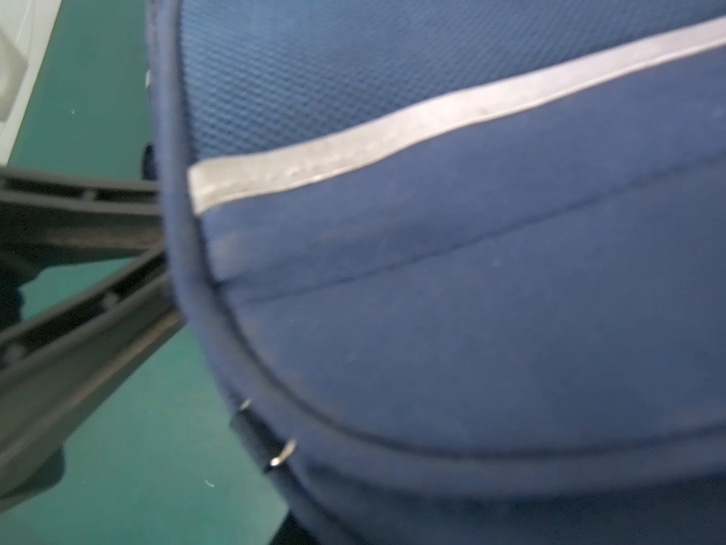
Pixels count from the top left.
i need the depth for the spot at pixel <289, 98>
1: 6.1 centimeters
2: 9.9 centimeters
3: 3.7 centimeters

1

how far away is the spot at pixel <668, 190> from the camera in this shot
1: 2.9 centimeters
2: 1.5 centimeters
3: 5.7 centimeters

3

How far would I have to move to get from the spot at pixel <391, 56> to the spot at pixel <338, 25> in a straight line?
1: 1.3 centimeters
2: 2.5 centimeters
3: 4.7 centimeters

1

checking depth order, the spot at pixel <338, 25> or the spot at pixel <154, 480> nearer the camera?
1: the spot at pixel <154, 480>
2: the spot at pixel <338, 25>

2

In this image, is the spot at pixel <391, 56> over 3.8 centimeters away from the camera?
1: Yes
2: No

1

